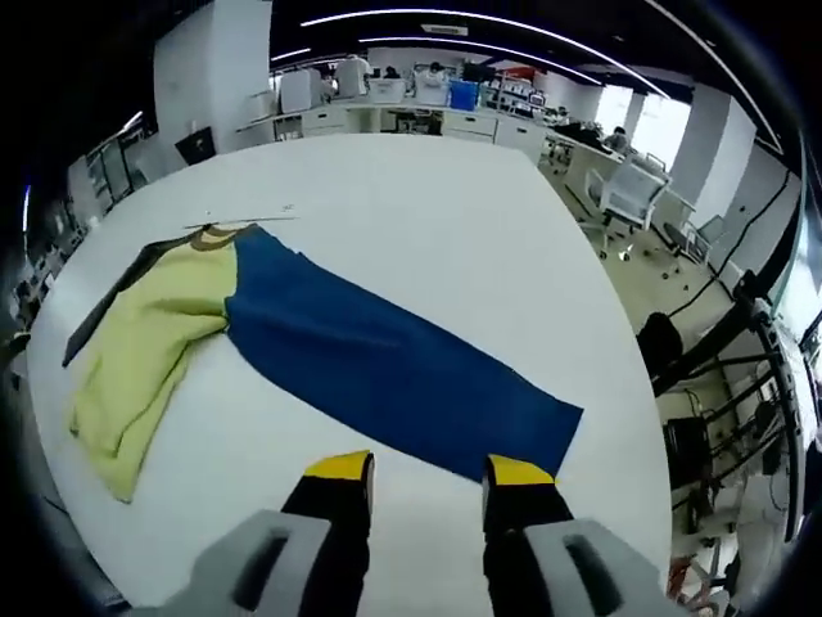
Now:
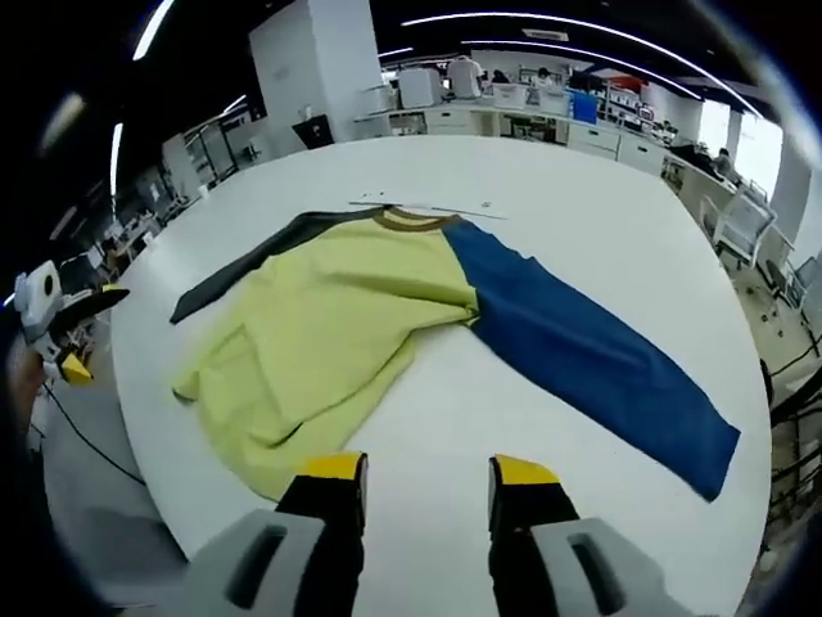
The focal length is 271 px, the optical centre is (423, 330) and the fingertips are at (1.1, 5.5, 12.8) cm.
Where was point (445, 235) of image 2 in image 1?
[235, 248]
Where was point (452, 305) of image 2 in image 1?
[216, 316]
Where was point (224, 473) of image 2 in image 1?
[98, 487]
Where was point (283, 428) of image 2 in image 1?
[115, 441]
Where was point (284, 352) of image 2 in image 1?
[118, 378]
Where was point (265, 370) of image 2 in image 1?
[103, 395]
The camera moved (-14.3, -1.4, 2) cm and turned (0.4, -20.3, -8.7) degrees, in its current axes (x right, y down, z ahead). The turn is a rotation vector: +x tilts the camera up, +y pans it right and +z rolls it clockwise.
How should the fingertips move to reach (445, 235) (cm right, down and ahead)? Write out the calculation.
Match in image 1: (235, 248)
Lens distortion: too large to triangulate
Depth by eye ≈ 32.9 cm
Right of the camera ≈ 2.7 cm
Down from the camera ≈ -12.0 cm
From the fingertips = (right, down, depth) - fingertips = (2.7, -12.0, 32.9) - (1.1, 5.5, 12.8) = (1.6, -17.5, 20.1) cm
Between the fingers? no
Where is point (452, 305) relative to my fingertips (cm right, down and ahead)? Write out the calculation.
Match in image 1: (216, 316)
Lens distortion: too large to triangulate
Depth by eye ≈ 24.6 cm
Right of the camera = (x - centre x) · depth / focal length = (452 - 423) · 24.6 / 271 = 2.6 cm
Down from the camera = (y - centre y) · depth / focal length = (305 - 330) · 24.6 / 271 = -2.3 cm
From the fingertips = (right, down, depth) - fingertips = (2.6, -2.3, 24.6) - (1.1, 5.5, 12.8) = (1.5, -7.8, 11.8) cm
Between the fingers? no
